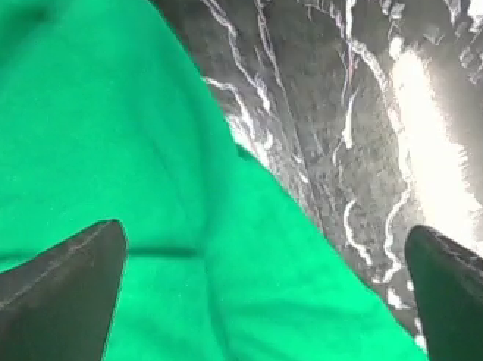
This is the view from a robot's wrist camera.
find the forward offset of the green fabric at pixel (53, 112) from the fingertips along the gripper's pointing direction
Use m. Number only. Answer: 0.110
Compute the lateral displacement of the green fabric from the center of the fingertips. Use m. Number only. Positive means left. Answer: 0.102
